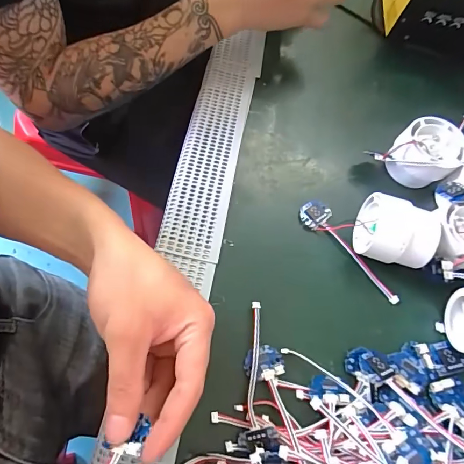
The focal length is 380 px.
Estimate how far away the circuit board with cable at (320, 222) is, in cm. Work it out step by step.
Opposite edges: (299, 209), (399, 299)
Real size ~ 12.0 cm
Apparent size = sqrt((399 - 299)**2 + (299 - 209)**2) = 135 px
Depth = focal length * real size / apparent size = 380 * 12.0 / 135 = 33.8 cm
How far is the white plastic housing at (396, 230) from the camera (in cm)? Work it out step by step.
Opposite edges: (355, 219), (438, 244)
Real size ~ 7.4 cm
Apparent size = sqrt((438 - 355)**2 + (244 - 219)**2) = 87 px
Depth = focal length * real size / apparent size = 380 * 7.4 / 87 = 32.3 cm
